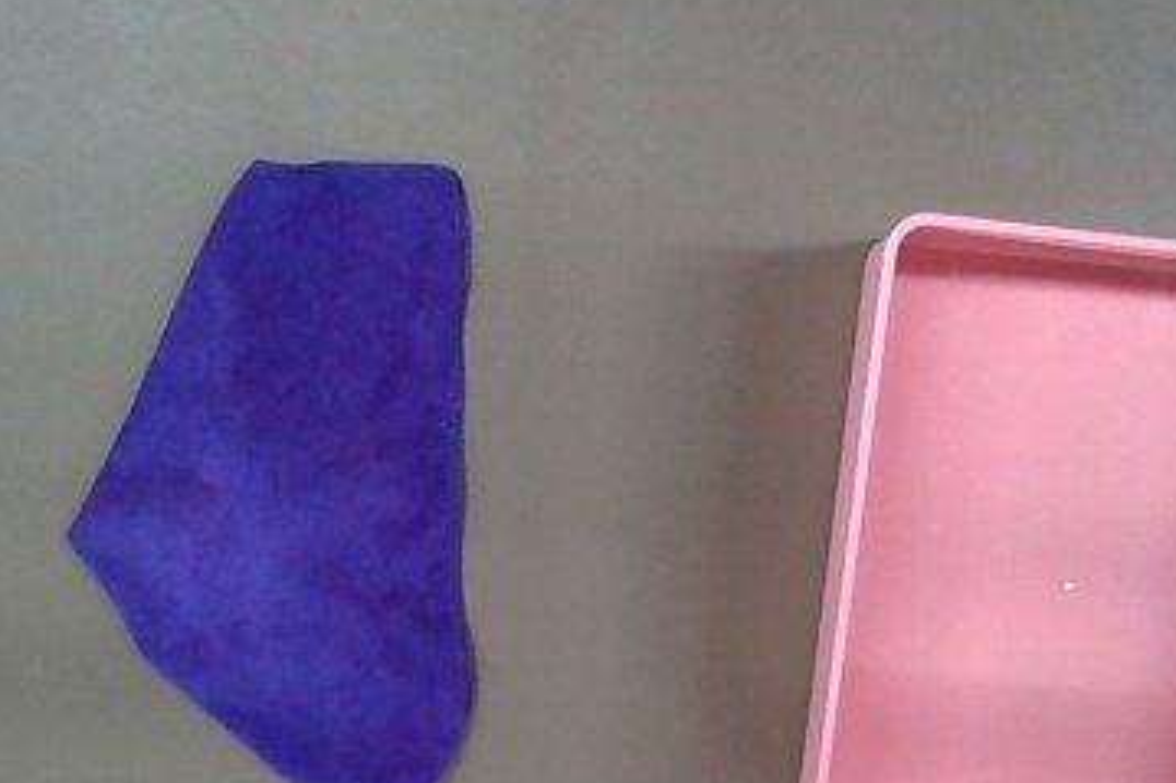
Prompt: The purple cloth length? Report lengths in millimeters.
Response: 276 mm

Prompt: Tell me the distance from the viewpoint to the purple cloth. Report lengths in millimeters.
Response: 572 mm

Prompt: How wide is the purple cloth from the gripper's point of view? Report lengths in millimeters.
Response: 168 mm

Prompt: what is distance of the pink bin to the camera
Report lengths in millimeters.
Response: 576 mm

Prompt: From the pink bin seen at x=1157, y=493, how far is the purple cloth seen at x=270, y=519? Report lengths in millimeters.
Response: 402 mm

